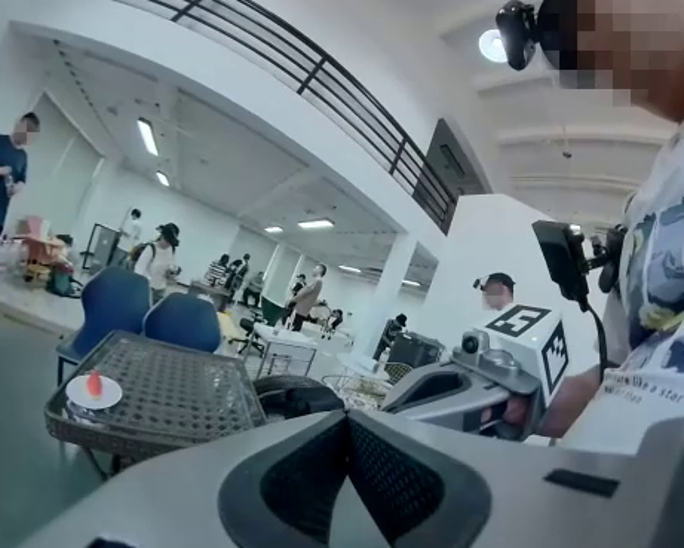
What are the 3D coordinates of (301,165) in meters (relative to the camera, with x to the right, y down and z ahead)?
(-0.549, -1.515, 2.988)

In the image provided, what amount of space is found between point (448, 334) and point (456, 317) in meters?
0.306

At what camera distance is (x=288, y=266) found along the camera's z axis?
575.9 centimetres

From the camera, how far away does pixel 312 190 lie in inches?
143.46

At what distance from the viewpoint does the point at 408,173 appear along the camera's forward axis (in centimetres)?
335.4

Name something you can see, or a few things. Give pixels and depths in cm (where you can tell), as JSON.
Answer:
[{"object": "slice", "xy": [94, 380]}, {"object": "table", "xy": [168, 392], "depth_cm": 55.7}]

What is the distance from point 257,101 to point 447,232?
12.208ft

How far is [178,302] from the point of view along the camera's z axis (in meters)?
1.121

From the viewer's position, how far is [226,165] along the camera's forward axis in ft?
11.542

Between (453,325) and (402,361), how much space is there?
3.935 feet

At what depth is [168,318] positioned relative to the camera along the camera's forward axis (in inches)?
41.39

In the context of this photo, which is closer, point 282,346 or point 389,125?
point 282,346

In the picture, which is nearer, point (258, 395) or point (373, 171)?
point (258, 395)

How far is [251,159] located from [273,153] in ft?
1.741

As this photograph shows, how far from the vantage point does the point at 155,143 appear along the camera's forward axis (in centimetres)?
271.3

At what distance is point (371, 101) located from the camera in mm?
2666

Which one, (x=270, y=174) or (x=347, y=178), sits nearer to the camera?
(x=347, y=178)

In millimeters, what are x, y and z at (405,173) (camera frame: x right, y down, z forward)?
(978, -1577, 3316)
